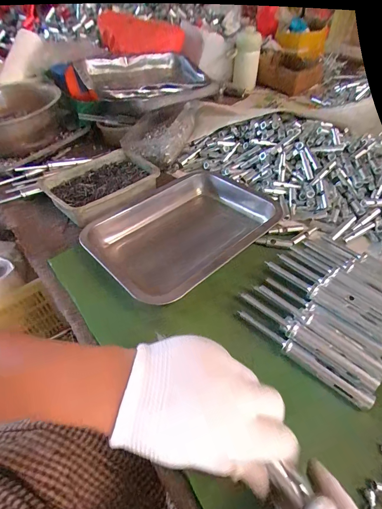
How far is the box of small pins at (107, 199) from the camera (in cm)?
50.9
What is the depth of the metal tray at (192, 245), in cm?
44.4
